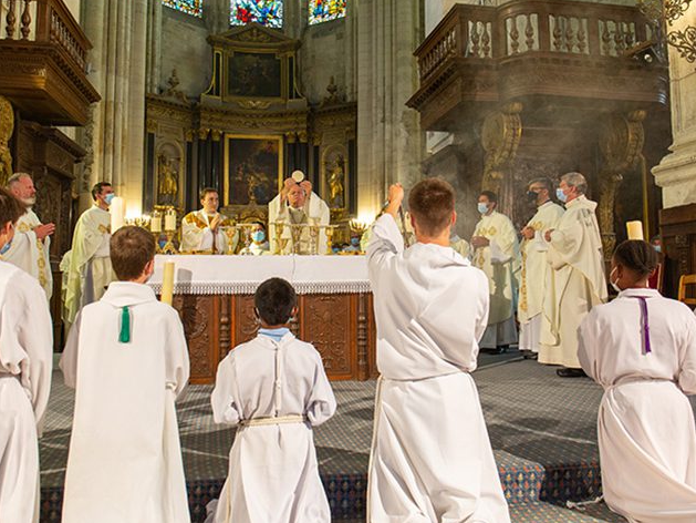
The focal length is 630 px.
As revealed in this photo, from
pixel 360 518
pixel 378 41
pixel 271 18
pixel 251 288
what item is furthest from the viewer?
pixel 271 18

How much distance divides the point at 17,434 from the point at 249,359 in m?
0.93

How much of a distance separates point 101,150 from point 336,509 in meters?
12.3

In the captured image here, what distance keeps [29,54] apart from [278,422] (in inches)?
266

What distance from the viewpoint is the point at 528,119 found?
388 inches

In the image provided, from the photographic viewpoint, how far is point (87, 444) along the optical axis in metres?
2.60

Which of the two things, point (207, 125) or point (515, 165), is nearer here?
point (515, 165)

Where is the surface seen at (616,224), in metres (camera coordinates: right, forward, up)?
(4.51, 10.59, 0.62)

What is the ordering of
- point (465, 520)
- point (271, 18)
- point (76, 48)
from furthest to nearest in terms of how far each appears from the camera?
point (271, 18), point (76, 48), point (465, 520)

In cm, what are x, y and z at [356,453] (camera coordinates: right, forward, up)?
(5, 359, -109)

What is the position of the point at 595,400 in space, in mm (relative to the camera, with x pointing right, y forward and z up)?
(1961, 5012, -1098)

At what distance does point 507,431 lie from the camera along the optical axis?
4.07 m

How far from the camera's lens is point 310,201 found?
7.03 m

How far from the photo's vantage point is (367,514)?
8.72ft

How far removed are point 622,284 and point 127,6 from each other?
14830 mm

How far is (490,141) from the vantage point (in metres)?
9.36

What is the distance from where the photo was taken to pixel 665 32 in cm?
597

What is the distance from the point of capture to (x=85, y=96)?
919cm

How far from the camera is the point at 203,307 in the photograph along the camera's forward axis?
5.89m

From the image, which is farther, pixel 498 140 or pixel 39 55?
pixel 498 140

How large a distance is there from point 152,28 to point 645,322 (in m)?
18.4

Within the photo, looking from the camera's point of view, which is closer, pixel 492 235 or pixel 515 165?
pixel 492 235

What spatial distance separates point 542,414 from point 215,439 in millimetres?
2284
